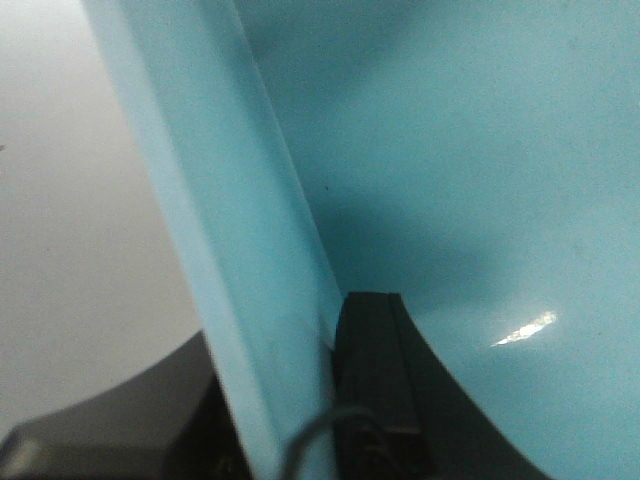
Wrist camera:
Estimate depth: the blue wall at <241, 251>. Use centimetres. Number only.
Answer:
7.3
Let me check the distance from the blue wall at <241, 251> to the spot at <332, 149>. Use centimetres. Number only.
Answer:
9.0
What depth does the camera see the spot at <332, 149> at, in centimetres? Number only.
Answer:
15.7
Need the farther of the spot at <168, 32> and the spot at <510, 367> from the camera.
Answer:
spot at <510, 367>
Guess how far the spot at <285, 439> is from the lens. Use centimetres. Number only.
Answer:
6.3
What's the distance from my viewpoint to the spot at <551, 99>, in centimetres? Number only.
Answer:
14.6
